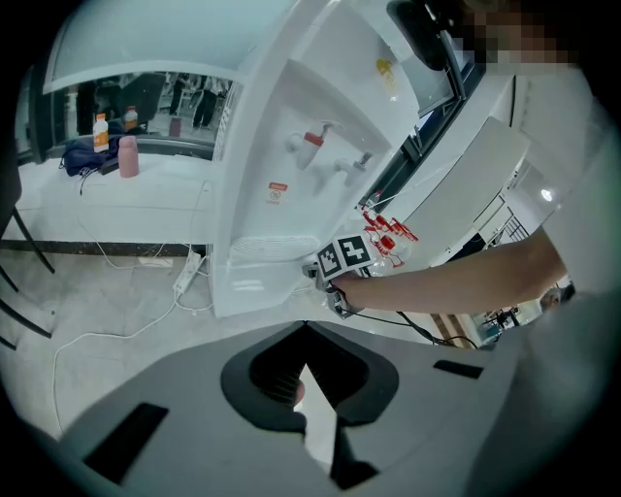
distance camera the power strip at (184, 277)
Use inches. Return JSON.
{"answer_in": 19.8}
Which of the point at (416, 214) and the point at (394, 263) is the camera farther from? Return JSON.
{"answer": "point at (416, 214)"}
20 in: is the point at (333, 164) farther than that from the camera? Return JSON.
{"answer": false}
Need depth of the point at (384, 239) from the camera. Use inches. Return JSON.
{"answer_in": 22.4}
